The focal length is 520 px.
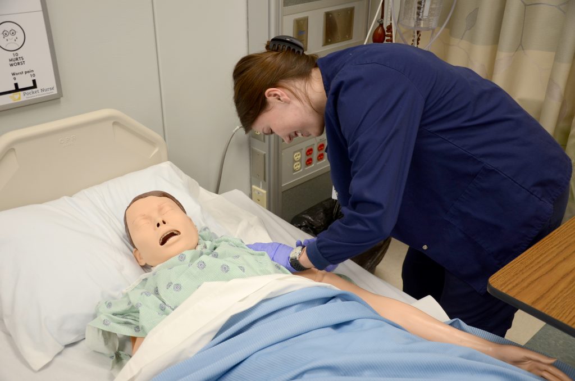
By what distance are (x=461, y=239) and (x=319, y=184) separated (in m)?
1.41

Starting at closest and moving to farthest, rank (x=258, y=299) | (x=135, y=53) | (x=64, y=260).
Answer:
(x=258, y=299)
(x=64, y=260)
(x=135, y=53)

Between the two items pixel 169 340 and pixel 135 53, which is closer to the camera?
pixel 169 340

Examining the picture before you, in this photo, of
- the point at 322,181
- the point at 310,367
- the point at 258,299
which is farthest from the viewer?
the point at 322,181

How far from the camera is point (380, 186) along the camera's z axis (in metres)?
1.26

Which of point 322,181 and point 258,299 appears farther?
point 322,181

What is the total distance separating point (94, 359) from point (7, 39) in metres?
1.05

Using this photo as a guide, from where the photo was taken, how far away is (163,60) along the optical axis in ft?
6.93

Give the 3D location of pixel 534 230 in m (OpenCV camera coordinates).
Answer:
(0.70, 0.11, 1.45)

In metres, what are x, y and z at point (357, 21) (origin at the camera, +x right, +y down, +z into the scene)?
(0.36, -0.86, 2.63)

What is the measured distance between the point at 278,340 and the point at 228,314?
0.15 meters

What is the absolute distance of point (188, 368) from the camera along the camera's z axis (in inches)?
47.3

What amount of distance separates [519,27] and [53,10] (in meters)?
1.86

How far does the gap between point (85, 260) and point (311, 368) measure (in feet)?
2.98

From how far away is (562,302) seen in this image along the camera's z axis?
1.01 metres

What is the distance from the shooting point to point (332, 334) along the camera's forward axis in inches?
49.5

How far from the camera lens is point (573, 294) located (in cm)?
103

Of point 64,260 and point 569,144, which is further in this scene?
point 569,144

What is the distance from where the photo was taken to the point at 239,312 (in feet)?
4.32

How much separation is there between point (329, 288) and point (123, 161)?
1094 mm

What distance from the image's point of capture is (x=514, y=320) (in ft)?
7.98

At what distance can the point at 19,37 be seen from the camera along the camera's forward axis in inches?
66.5

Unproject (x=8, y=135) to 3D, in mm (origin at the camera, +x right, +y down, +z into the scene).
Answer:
(-929, -184, 1718)
